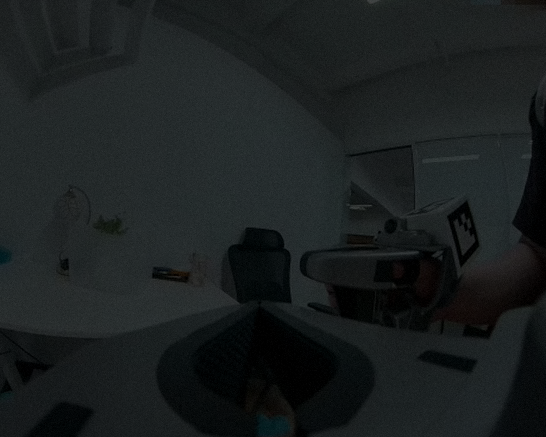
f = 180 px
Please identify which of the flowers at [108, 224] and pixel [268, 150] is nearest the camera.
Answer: The flowers at [108, 224].
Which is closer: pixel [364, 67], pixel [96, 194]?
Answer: Pixel [96, 194].
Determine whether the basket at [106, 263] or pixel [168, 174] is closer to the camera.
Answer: The basket at [106, 263].
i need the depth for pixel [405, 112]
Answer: 73.8 inches.
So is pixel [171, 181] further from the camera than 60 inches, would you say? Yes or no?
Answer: No.
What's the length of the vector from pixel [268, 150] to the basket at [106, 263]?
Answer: 53.9 inches.
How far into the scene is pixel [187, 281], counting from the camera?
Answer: 34.1 inches.
